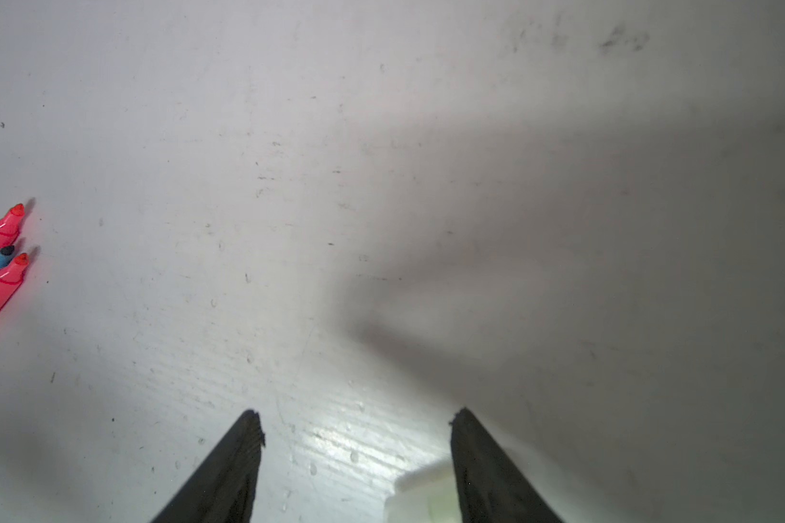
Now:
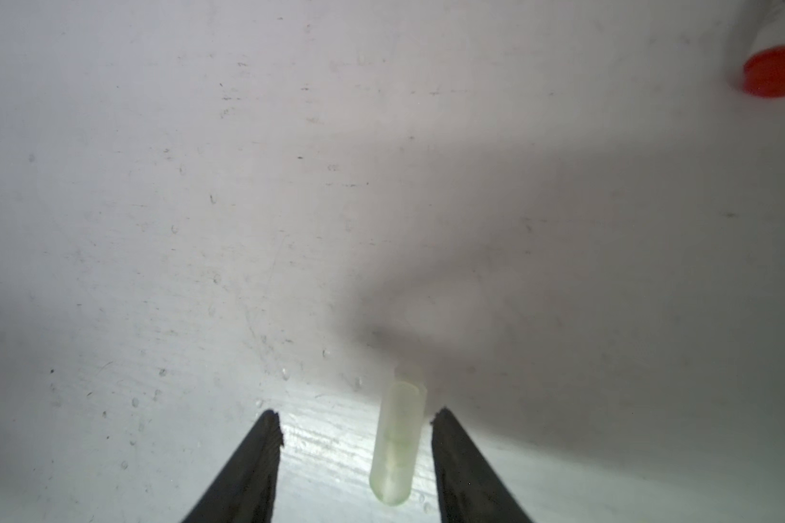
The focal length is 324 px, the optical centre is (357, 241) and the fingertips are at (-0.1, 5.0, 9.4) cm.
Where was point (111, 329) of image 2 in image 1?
[159, 390]
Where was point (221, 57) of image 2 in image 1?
[258, 136]
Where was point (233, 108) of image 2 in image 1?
[267, 188]
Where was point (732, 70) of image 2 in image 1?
out of view
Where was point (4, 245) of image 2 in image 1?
[80, 298]
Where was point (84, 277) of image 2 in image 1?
[139, 337]
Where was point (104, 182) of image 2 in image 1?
[156, 251]
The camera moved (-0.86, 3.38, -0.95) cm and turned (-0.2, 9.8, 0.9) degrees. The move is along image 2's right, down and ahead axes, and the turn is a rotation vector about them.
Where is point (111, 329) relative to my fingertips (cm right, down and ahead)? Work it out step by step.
In image 1: (159, 390)
Lens distortion: small
Without the rotation = (159, 390) rotated by (0.2, -9.8, -0.9) degrees = (76, 412)
Parallax in y = 412 - 329 = 83 px
Pixels from centre = 412 - 241 = 171 px
Depth = (focal length × move down - pixels from centre × move ahead) / parallax = (324 × 3.38 - 171 × (-0.95)) / 83 = (1095.12 - (-162.45)) / 83 = 1257.57 / 83 = 15.2 cm
Right of the camera ≈ -11.6 cm
Down from the camera ≈ 3.9 cm
Offset = (right, down, depth) - fingertips = (-11.6, 3.9, 15.2) - (-0.1, 5.0, 9.4) = (-11.5, -1.1, 5.8) cm
Is that point where the fingertips would close? no
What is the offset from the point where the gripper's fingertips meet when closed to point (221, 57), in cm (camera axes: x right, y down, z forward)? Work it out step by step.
In image 1: (258, 136)
Lens distortion: small
Without the rotation = (258, 136) rotated by (0.2, -9.8, -0.9) degrees = (191, 129)
Parallax in y = 129 - 57 = 72 px
Pixels from centre = 129 - 241 = -112 px
Depth = (focal length × move down - pixels from centre × move ahead) / parallax = (324 × 3.38 - (-112) × (-0.95)) / 72 = (1095.12 - 106.4) / 72 = 988.72 / 72 = 13.7 cm
Right of the camera ≈ -5.8 cm
Down from the camera ≈ -7.2 cm
Offset = (right, down, depth) - fingertips = (-5.8, -7.2, 13.7) - (-0.1, 5.0, 9.4) = (-5.7, -12.2, 4.3) cm
Is that point where the fingertips would close? no
